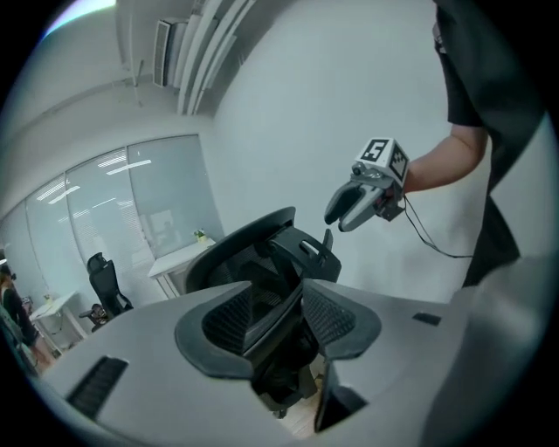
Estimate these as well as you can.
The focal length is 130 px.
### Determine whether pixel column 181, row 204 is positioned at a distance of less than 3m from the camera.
yep

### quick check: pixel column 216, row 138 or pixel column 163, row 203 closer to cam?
pixel column 163, row 203

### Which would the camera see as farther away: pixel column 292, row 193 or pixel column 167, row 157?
pixel column 167, row 157

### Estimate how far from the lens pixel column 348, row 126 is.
0.57m

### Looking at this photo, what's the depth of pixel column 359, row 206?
0.21m

